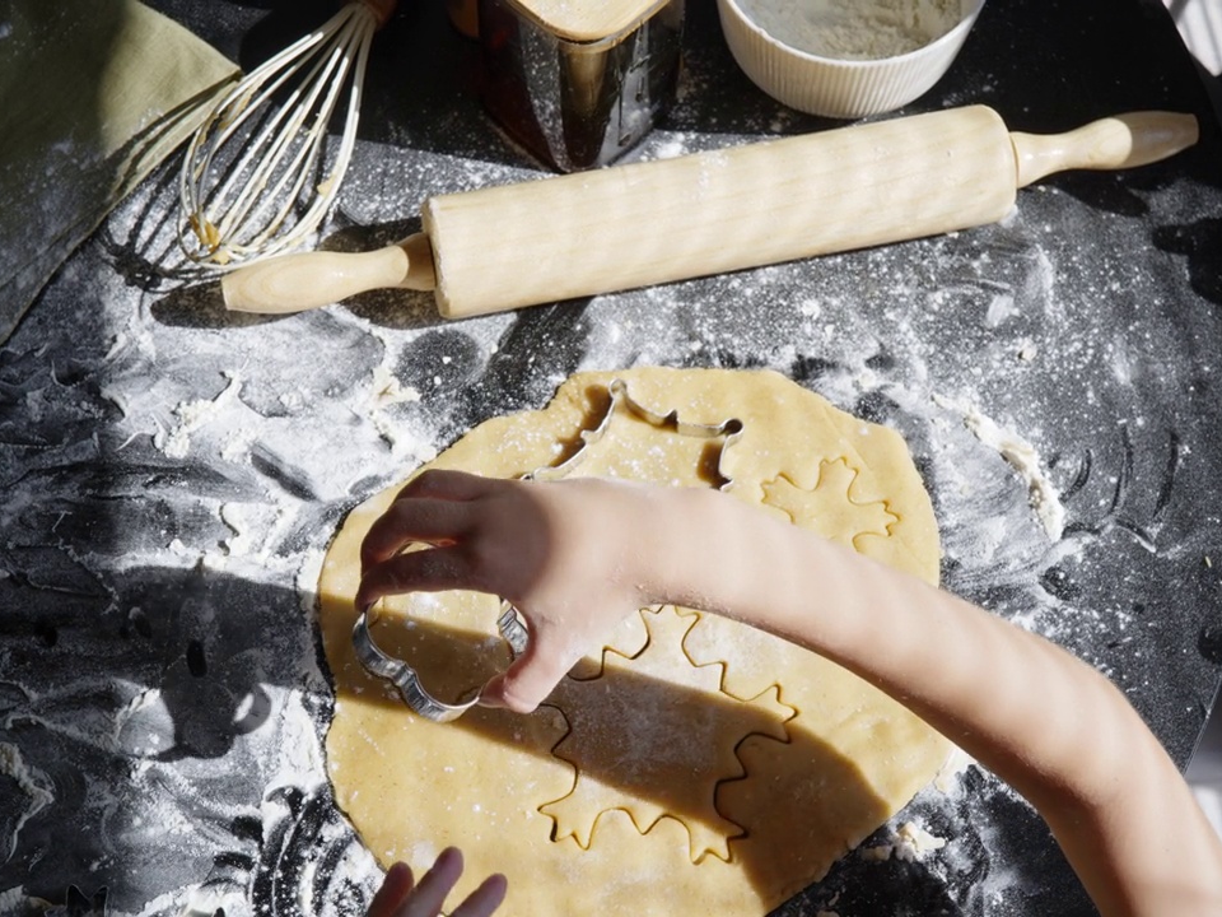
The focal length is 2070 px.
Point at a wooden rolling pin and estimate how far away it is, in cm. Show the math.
Pixel: (710, 210)
Edges: (228, 296), (1193, 126)
Apparent size = sqrt((1193 - 228)^2 + (296 - 126)^2) = 980 px
Real size: about 42.5 cm
Distance = focal length * real size / apparent size = 2070 * 42.5 / 980 = 89.8 cm
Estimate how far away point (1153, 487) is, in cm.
89.1
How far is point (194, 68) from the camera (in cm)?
94.1
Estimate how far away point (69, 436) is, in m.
0.882
